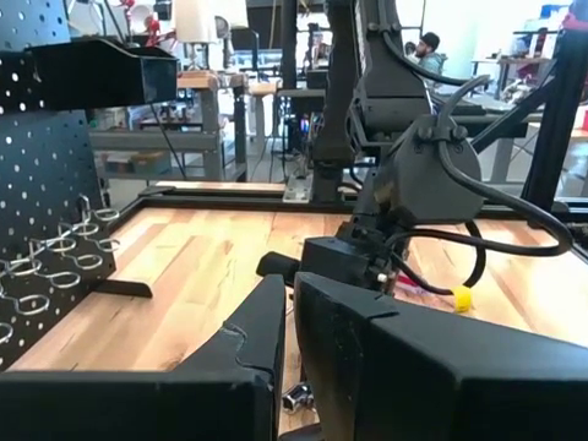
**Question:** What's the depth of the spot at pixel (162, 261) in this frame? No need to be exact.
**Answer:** 0.6 m

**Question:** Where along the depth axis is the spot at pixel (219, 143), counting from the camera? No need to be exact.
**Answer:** 2.4 m

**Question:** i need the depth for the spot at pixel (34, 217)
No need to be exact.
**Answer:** 0.4 m

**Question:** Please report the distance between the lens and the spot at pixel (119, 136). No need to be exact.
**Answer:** 2.5 m

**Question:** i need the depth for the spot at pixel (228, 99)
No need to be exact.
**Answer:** 2.8 m

